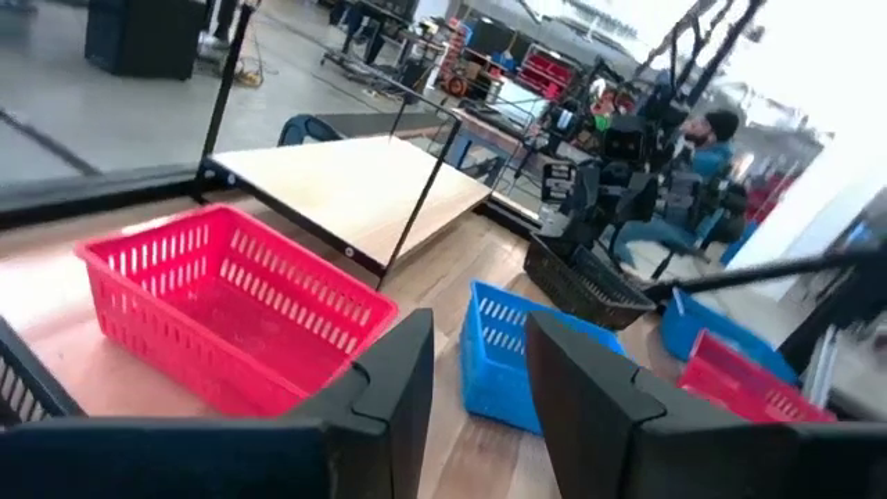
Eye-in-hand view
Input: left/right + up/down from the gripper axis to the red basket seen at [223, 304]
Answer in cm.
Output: The sideways and vertical offset from the gripper's axis to the red basket seen at [223, 304] is 17.1 centimetres to the left and 8.8 centimetres down.
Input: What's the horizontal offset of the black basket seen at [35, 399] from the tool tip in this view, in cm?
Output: 17.5 centimetres to the left.
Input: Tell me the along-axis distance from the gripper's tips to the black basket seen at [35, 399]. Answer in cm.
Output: Roughly 5.0 centimetres.
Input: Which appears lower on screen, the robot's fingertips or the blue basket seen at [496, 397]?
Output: In the shot, the blue basket seen at [496, 397] appears lower than the robot's fingertips.
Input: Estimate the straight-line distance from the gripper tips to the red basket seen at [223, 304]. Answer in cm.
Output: I'd put it at 27.2 centimetres.
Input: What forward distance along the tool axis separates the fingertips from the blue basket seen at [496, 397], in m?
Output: Looks like 0.181 metres.
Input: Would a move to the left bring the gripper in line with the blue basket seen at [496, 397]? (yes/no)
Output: No.
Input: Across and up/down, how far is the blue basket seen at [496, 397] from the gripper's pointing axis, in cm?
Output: You'd move 2.7 centimetres to the right and 15.9 centimetres down.
